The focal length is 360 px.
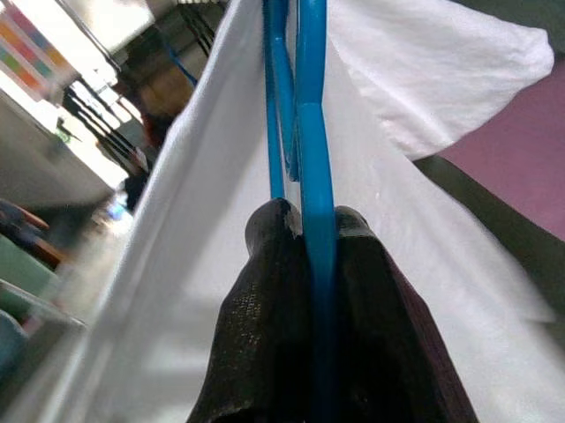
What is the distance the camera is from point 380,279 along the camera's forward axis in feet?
0.21

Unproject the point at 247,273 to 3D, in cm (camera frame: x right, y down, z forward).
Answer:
(-0.7, 1.2, 6.7)

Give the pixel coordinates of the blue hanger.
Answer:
(311, 132)

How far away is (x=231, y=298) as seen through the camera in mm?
65

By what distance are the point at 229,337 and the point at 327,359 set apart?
19mm

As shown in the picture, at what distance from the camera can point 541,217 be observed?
1.637 feet

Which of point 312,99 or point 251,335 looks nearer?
point 251,335

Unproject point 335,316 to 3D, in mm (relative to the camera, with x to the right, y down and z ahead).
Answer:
(10, 20, 66)

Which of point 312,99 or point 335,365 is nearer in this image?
point 335,365

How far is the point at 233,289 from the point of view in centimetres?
6.6

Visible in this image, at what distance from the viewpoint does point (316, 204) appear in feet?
0.24

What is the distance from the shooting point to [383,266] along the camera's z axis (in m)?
0.07

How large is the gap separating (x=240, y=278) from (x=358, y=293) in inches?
0.86

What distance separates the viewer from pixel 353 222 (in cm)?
7.9

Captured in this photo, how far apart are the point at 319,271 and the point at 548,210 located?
0.57 metres

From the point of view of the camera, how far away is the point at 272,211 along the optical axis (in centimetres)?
8.4
